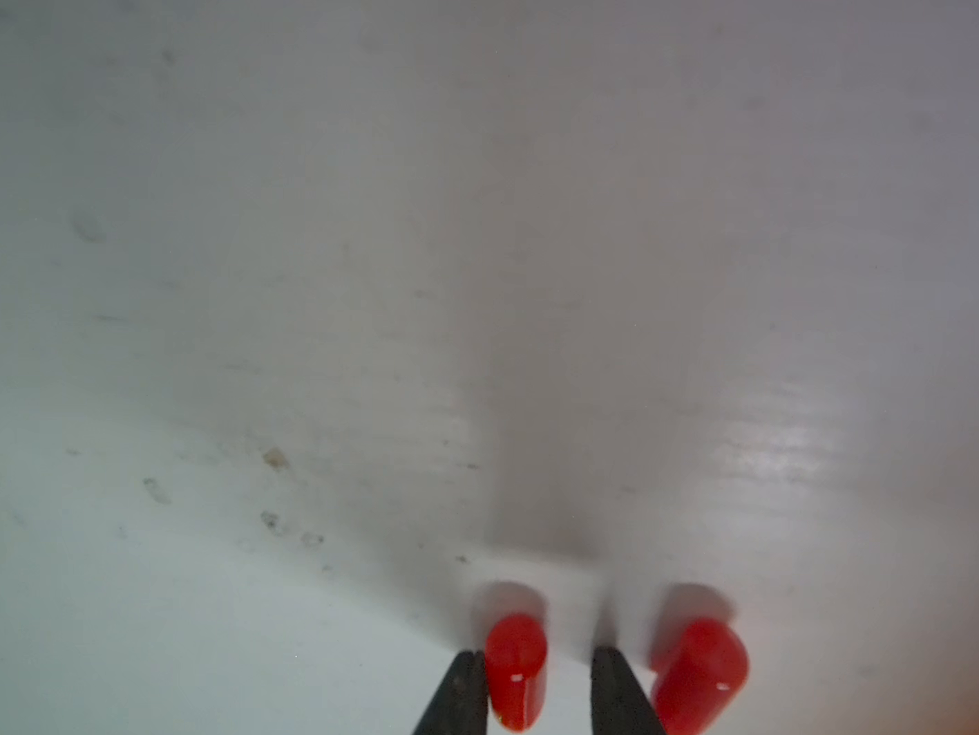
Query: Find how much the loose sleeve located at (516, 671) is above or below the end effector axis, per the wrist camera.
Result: 0.3in up
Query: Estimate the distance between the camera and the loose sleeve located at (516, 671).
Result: 3.4in
